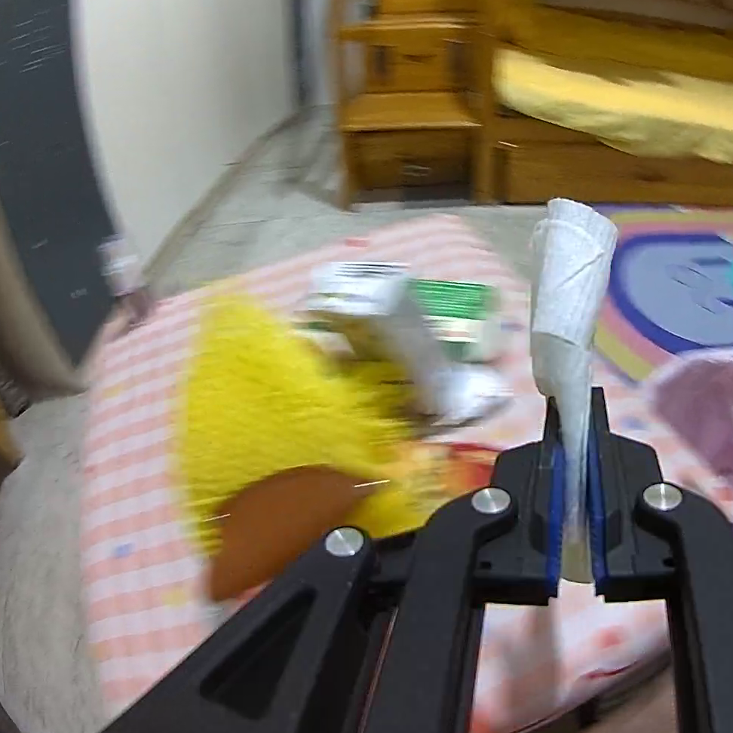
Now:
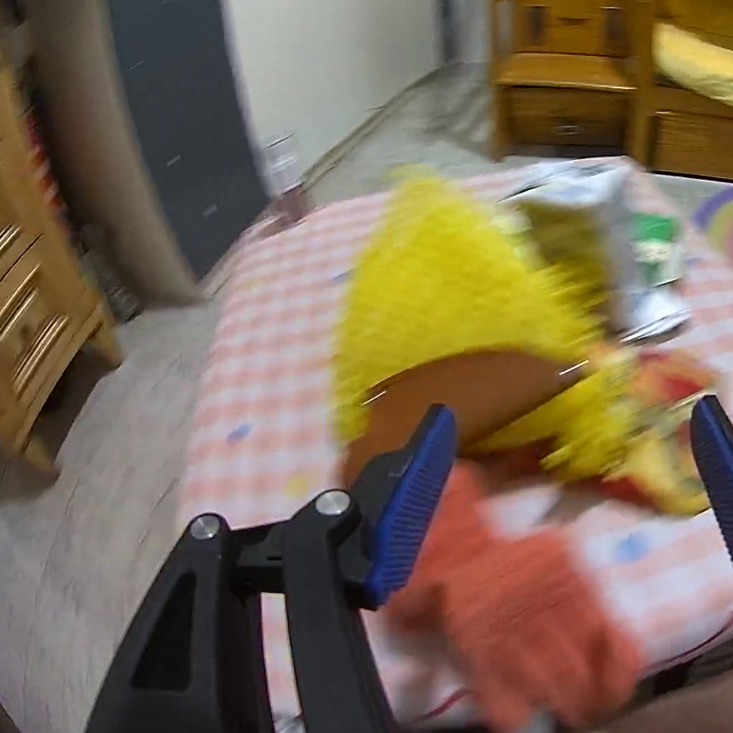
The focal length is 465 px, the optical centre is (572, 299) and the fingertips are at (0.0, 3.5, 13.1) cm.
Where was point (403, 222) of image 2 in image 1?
[212, 345]
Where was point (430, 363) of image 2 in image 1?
[258, 482]
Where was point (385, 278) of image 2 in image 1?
[206, 404]
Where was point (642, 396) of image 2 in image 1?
[454, 490]
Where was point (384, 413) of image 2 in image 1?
[232, 529]
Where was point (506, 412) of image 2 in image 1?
[323, 525]
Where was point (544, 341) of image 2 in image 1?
[344, 456]
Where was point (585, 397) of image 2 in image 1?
[389, 501]
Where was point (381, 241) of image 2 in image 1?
[198, 365]
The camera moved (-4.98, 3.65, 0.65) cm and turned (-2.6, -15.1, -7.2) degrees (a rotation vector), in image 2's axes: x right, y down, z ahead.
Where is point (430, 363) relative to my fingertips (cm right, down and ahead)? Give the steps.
In image 1: (258, 482)
Lens distortion: too large to triangulate
Depth by eye ≈ 22.4 cm
Right of the camera ≈ -7.1 cm
Down from the camera ≈ 3.2 cm
From the fingertips = (right, down, depth) − fingertips = (-7.1, 3.2, 22.4) − (0.0, 3.5, 13.1) = (-7.1, -0.3, 9.3) cm
Is that point where the fingertips would close? no
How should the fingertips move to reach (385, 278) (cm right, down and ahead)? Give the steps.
In image 1: (206, 404)
Lens distortion: too large to triangulate
Depth by eye ≈ 23.6 cm
Right of the camera ≈ -10.0 cm
Down from the camera ≈ -1.1 cm
From the fingertips = (right, down, depth) − fingertips = (-10.0, -1.1, 23.6) − (0.0, 3.5, 13.1) = (-10.0, -4.6, 10.5) cm
Is that point where the fingertips would close? no
